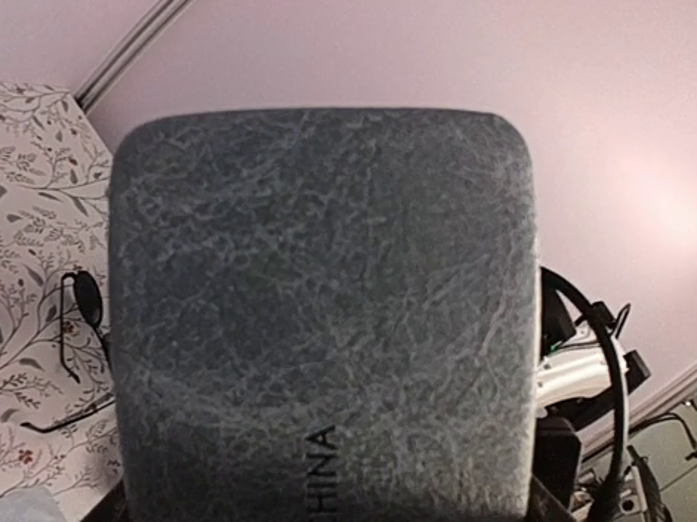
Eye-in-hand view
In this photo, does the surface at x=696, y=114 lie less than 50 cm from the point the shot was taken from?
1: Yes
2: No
2: No
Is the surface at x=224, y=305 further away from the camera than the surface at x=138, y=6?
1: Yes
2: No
2: No
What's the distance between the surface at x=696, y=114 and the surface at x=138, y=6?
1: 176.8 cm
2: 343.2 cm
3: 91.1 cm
3: 91.1 cm
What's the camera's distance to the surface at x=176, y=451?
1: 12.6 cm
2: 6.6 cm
2: 6.6 cm
